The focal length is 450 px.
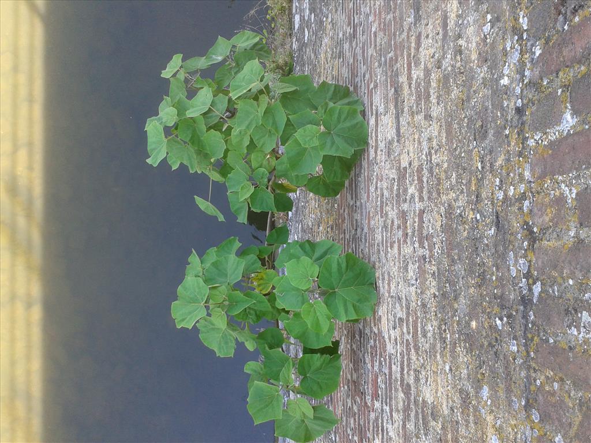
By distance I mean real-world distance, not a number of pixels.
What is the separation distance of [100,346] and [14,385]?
843 millimetres

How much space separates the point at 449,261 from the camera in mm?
1355

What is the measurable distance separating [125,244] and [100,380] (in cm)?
122

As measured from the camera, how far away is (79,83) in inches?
159

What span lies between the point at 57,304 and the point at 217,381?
62.4 inches

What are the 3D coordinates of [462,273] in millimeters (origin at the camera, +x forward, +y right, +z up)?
(1285, 478, -150)

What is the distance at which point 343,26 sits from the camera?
251 cm

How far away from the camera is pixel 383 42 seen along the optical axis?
1916 mm

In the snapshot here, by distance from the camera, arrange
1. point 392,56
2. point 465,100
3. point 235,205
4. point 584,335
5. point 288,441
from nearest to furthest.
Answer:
point 584,335 < point 465,100 < point 392,56 < point 235,205 < point 288,441

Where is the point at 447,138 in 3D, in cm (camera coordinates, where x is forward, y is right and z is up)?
(137, 47, 25)

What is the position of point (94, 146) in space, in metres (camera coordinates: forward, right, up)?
(4.03, -1.81, 0.68)

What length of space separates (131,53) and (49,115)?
925mm

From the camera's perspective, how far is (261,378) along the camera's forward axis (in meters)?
2.22

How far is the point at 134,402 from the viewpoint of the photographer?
13.0ft

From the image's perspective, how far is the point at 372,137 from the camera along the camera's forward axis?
2.01 meters

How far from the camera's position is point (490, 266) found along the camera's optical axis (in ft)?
3.79

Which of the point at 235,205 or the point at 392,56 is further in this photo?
the point at 235,205

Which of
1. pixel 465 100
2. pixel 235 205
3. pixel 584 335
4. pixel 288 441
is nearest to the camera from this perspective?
pixel 584 335

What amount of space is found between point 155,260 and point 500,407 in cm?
342

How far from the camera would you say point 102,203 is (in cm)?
404

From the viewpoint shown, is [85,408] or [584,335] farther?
[85,408]

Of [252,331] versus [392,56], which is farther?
[252,331]

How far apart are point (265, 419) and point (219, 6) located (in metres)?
3.63
